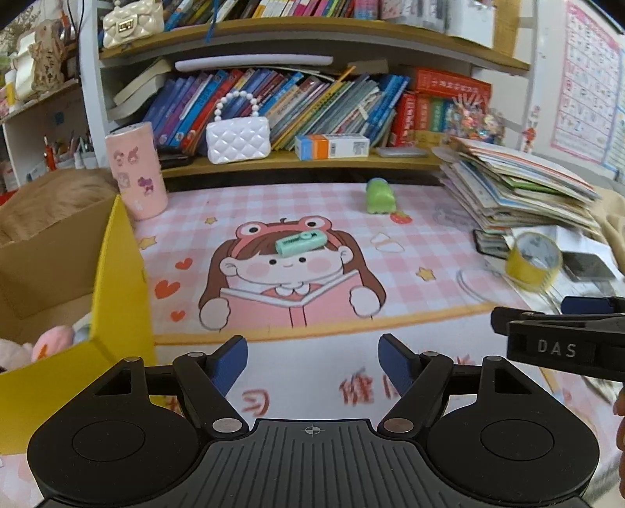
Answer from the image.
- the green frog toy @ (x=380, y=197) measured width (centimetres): 5
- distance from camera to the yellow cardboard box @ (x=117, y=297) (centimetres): 18
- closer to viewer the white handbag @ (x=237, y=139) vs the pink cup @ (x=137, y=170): pink cup
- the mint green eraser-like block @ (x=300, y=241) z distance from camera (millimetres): 369
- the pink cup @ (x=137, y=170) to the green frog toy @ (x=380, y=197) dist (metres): 0.40
